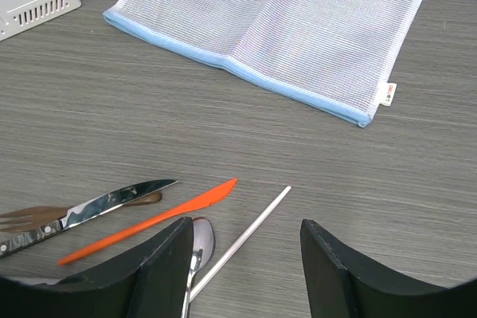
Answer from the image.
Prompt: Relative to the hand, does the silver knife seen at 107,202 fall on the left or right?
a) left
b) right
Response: a

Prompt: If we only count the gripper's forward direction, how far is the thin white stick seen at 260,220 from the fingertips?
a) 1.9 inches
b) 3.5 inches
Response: b

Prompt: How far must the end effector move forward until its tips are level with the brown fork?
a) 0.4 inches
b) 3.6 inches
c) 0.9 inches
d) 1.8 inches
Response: b

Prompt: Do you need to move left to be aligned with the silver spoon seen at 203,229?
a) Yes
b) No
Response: a

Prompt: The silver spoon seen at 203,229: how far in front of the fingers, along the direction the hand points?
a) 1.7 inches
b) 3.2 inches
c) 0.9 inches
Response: b

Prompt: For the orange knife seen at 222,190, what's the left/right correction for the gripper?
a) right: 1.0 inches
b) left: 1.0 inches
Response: b

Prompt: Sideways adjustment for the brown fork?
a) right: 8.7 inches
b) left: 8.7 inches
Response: b

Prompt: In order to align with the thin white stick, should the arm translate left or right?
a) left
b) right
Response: b

